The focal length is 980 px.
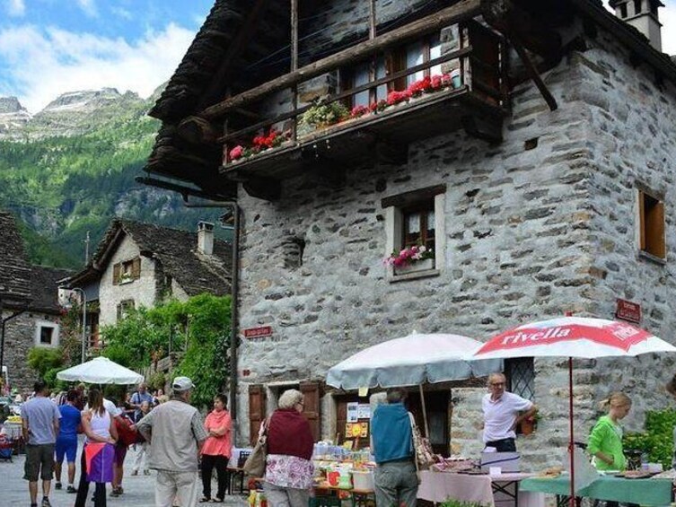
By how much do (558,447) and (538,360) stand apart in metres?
1.09

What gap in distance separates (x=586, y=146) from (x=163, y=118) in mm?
7890

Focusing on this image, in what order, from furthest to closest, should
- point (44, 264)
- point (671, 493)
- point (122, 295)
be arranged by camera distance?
point (44, 264), point (122, 295), point (671, 493)

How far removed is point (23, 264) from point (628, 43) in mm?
19798

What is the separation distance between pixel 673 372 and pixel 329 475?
5357mm

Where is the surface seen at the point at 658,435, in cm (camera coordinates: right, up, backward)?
(402, -228, -1226)

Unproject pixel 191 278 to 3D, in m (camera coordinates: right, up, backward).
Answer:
(-5.51, -0.95, -36.84)

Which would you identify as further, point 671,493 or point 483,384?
point 483,384

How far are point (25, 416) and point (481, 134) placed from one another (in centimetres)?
676

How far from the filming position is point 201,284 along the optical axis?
36.6 meters

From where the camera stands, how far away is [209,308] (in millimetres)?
25625

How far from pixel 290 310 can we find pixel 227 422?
8.99 ft

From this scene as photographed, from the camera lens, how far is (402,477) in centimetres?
945

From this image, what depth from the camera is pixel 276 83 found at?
47.1ft

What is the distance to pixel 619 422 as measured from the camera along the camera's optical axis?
1197 cm

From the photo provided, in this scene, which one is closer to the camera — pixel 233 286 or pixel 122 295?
pixel 233 286

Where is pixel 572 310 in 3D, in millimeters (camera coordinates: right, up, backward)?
(2873, -704, -11992)

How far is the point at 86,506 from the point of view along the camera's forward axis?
12.7m

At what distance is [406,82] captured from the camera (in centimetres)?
1420

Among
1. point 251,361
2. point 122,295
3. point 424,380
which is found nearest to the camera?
point 424,380

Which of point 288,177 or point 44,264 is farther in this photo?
point 44,264

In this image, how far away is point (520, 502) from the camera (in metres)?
9.96

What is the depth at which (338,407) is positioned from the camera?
1498 centimetres
